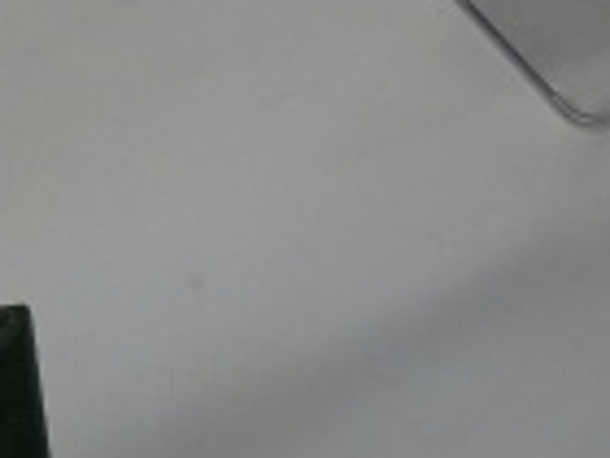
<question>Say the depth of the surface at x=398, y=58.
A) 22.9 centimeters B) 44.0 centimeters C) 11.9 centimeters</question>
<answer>A) 22.9 centimeters</answer>
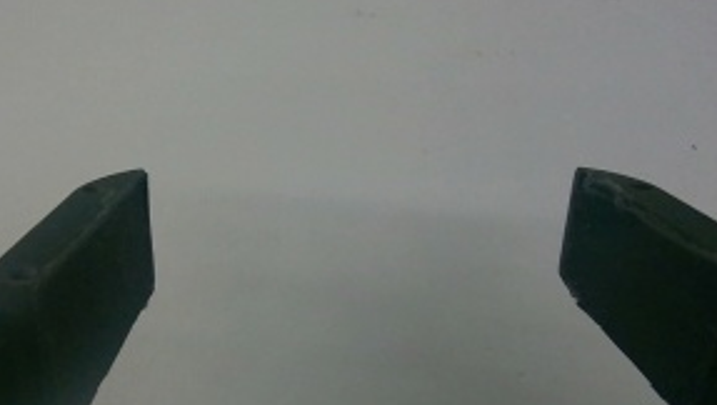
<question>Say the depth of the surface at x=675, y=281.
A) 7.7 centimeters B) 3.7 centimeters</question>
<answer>A) 7.7 centimeters</answer>
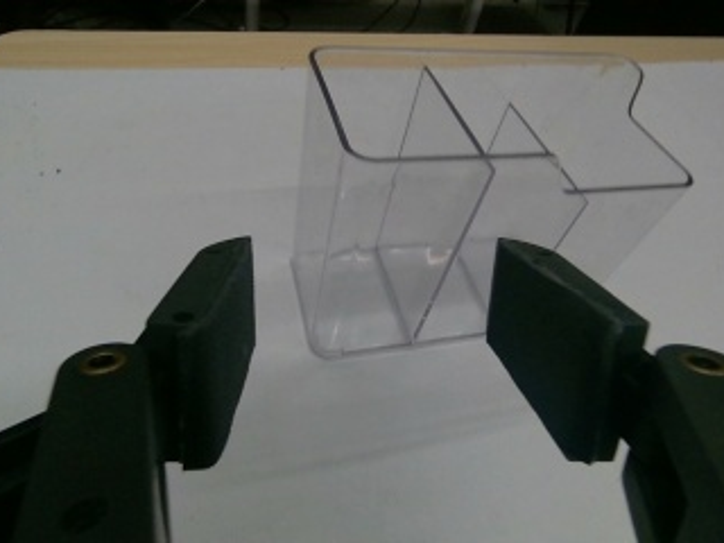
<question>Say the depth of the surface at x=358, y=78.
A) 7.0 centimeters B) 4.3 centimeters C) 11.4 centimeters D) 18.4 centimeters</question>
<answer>D) 18.4 centimeters</answer>
